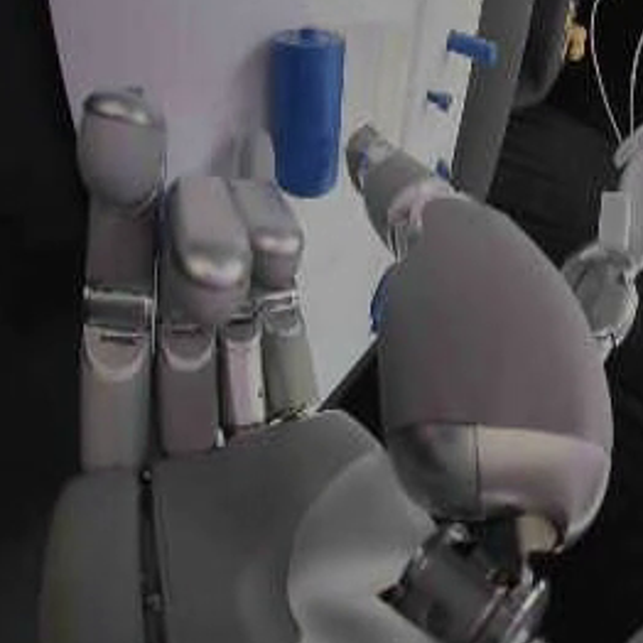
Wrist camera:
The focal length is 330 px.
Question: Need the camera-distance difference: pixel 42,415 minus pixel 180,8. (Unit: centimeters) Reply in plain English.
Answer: 4.2 cm, approximately.

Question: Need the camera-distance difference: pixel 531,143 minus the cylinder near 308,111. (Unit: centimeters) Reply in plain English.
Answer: 161.9 cm, approximately.

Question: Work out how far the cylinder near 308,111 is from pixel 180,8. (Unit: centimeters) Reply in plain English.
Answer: 6.0 cm

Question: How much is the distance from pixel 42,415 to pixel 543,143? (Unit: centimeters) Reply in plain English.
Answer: They're about 248.3 cm apart.

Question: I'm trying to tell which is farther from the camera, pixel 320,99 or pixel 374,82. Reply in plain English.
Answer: Pixel 374,82 is the farther one.

